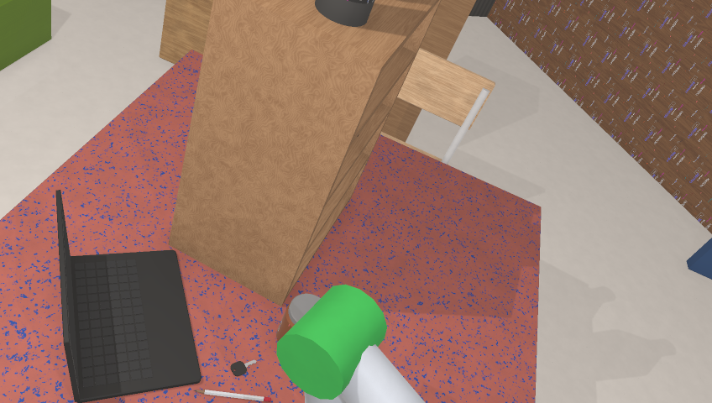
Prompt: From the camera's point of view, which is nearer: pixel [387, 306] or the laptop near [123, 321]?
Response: Closer: the laptop near [123, 321]

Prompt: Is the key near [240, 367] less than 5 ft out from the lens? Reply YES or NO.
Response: YES.

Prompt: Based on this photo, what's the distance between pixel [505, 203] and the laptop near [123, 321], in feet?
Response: roughly 3.7 ft

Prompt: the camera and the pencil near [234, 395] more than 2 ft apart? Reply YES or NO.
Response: YES.

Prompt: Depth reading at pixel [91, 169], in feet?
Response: About 4.5 ft from the camera.

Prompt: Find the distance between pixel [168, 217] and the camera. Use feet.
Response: Close to 4.4 ft.

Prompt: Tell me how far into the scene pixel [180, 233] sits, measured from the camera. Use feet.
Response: I'd say 4.1 ft.

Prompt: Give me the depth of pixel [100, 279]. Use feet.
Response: 3.8 ft from the camera.

